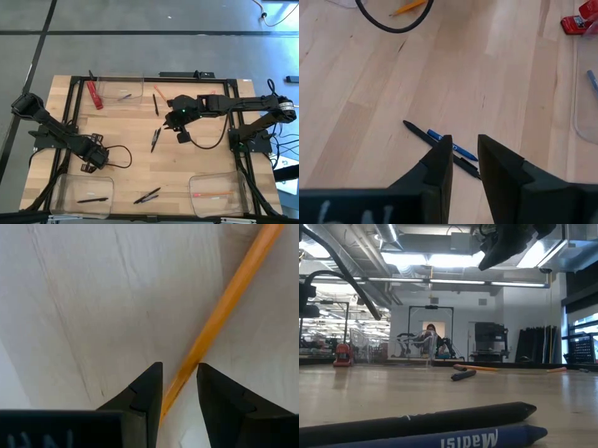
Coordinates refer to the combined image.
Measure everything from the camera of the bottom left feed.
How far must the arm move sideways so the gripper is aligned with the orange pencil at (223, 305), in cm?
Right: 2.1 cm

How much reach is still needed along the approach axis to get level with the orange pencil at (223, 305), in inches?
0.2 in

